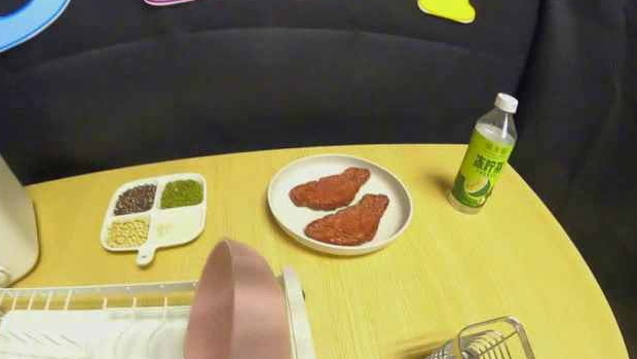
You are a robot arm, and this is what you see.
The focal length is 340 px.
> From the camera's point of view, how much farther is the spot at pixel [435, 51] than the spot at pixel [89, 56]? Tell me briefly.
Roughly 198 millimetres.
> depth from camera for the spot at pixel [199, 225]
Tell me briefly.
Approximately 421 millimetres.
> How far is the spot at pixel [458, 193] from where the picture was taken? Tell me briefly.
Approximately 501 millimetres.
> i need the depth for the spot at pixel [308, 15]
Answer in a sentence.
It's roughly 524 millimetres from the lens.
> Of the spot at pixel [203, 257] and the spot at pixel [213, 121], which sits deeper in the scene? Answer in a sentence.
The more distant is the spot at pixel [213, 121].
